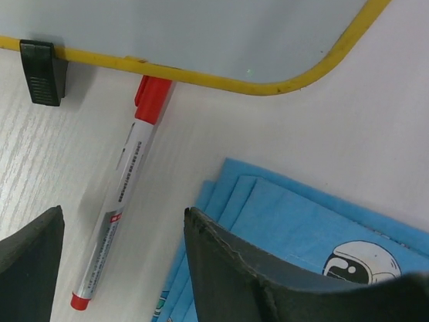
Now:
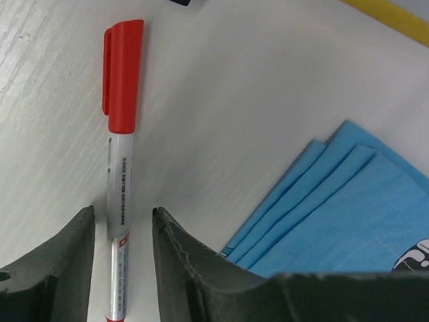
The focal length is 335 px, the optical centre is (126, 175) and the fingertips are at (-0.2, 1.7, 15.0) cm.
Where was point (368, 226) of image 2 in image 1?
[278, 244]
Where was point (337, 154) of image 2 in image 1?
[227, 187]
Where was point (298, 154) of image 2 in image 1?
[197, 194]
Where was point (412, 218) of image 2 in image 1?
[315, 228]
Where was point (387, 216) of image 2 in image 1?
[291, 231]
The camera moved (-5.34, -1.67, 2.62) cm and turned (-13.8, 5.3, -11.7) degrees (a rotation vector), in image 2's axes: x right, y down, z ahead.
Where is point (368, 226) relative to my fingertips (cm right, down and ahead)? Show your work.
In image 1: (278, 244)
Lens distortion: small
With the camera's turn undone = (278, 244) rotated by (13.8, -5.3, 11.7) degrees = (230, 186)
Disparity in x = 230 - 368 = -138 px
Pixels from centre = 230 - 126 = 104 px
Depth = (focal length * move right - pixels from centre * move ahead) / disparity = (335 * (-5.34) - 104 * 2.62) / (-138) = (-1788.9 - 272.48) / (-138) = -2061.38 / (-138) = 14.9 cm
Right of the camera = (x - centre x) * depth / focal length = (368 - 126) * 14.9 / 335 = 10.8 cm
Down from the camera = (y - centre y) * depth / focal length = (226 - 175) * 14.9 / 335 = 2.3 cm
Offset = (right, down, depth) - fingertips = (10.8, 2.3, 14.9) - (-0.2, 1.7, 15.0) = (11.0, 0.6, -0.1) cm
Is that point where the fingertips would close? no
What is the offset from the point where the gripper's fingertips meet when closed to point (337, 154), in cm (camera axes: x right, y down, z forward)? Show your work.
In image 1: (227, 187)
Lens distortion: small
With the camera's turn undone = (227, 187) rotated by (13.8, -5.3, 11.7) degrees = (199, 124)
Disparity in x = 199 - 337 = -138 px
Pixels from centre = 199 - 126 = 73 px
Depth = (focal length * move right - pixels from centre * move ahead) / disparity = (335 * (-5.34) - 73 * 2.62) / (-138) = (-1788.9 - 191.26) / (-138) = -1980.16 / (-138) = 14.3 cm
Right of the camera = (x - centre x) * depth / focal length = (337 - 126) * 14.3 / 335 = 9.0 cm
Down from the camera = (y - centre y) * depth / focal length = (154 - 175) * 14.3 / 335 = -0.9 cm
Offset = (right, down, depth) - fingertips = (9.0, -0.9, 14.3) - (-0.2, 1.7, 15.0) = (9.2, -2.6, -0.7) cm
Is that point where the fingertips would close? no
